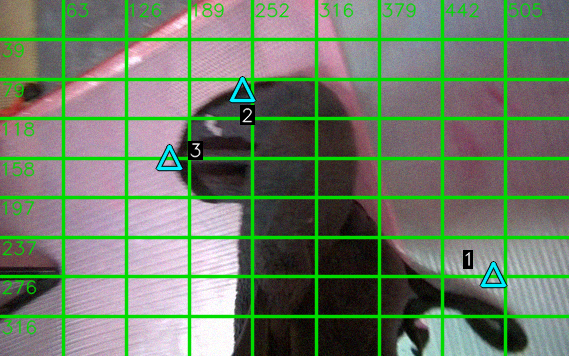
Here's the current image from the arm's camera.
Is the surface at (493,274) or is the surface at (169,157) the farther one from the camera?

The more distant is the surface at (169,157).

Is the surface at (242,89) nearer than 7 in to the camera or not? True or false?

true

